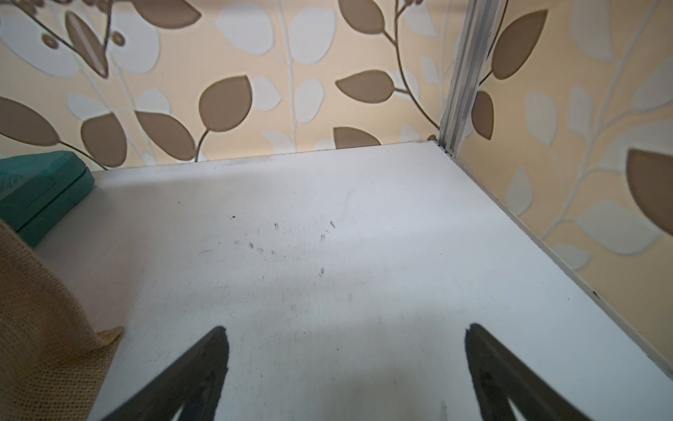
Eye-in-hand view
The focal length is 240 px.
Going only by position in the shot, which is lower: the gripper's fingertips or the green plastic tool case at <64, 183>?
The gripper's fingertips.
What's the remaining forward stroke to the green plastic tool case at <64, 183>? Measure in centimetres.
23.1 centimetres.
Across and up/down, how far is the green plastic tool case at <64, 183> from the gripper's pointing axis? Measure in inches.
Left 14.9 inches / down 1.1 inches.
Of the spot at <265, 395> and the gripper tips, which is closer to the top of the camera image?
The gripper tips.
